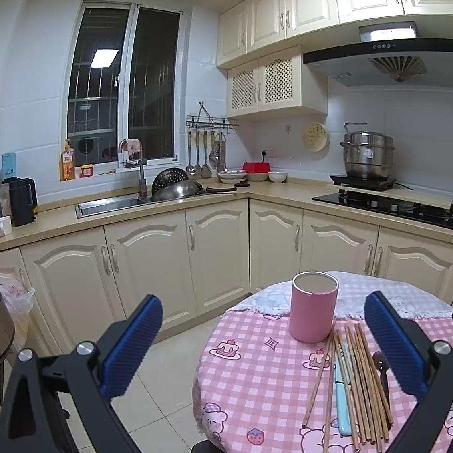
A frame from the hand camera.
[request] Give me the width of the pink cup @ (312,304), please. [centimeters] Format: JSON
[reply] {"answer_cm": 8}
